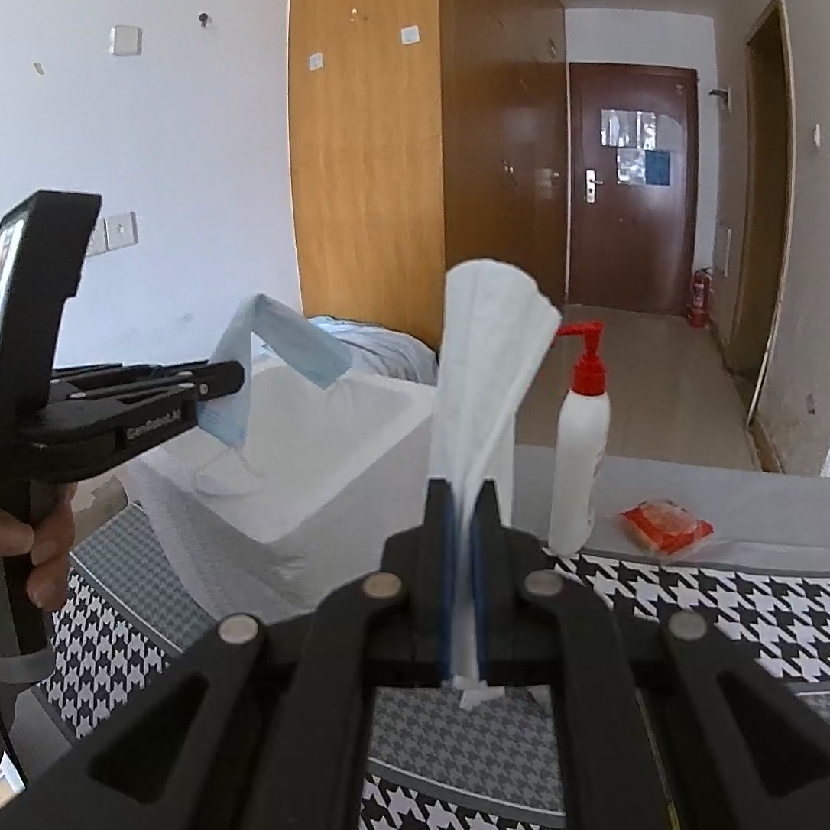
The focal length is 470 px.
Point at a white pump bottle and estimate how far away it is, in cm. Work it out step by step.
Location: (579, 449)
Endpoints: (556, 438), (606, 441)
Apparent size = √((606 - 556)² + (441 - 438)²) = 50 px
Actual size ≈ 3.8 cm
Depth = focal length · actual size / apparent size = 470 · 3.8 / 50 = 35.7 cm
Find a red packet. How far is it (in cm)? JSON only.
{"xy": [666, 523], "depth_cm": 37.5}
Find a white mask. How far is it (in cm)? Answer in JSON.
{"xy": [486, 357], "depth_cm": 12.0}
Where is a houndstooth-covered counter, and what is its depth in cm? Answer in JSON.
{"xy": [727, 601], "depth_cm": 30.6}
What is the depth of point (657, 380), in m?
2.457
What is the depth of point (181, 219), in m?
1.106
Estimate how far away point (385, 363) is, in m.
1.388
